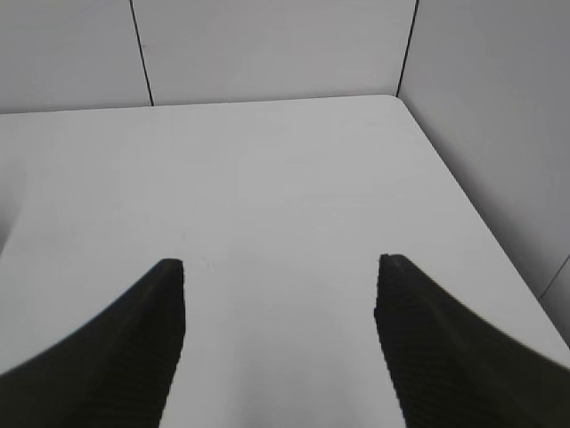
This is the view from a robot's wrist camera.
Measured from the camera, pixel <225, 293> is 0.410 m away.
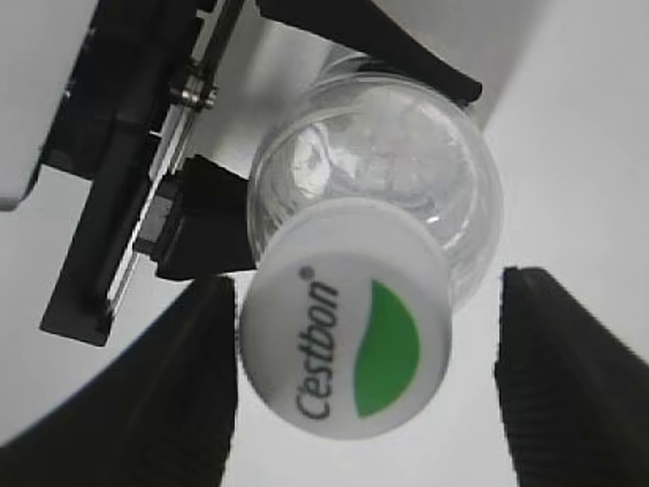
Measured from the camera, pixel <583, 78> is 0.259 m away.
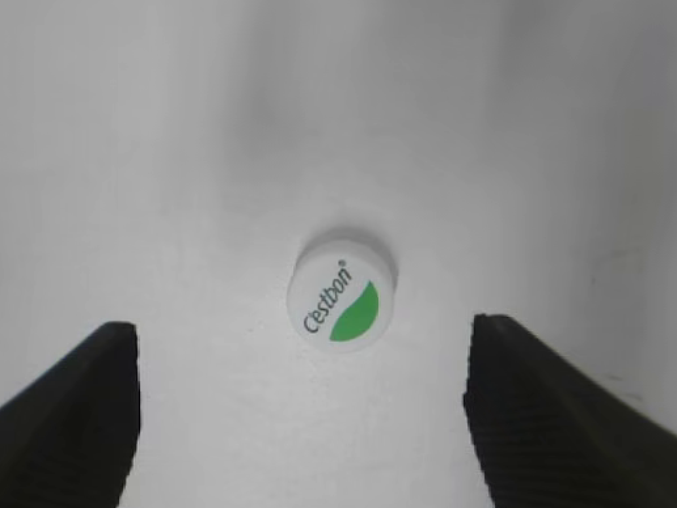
Measured from the camera, pixel <241, 335> is 0.195 m away.
